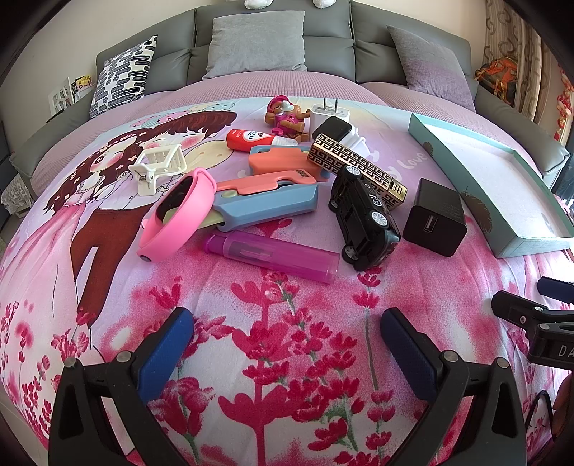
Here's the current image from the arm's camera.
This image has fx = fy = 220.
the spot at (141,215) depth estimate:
15 centimetres
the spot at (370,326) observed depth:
10 centimetres
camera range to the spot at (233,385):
8 centimetres
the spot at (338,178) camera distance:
14 centimetres
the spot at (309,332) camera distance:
10 centimetres
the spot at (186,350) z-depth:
9 centimetres
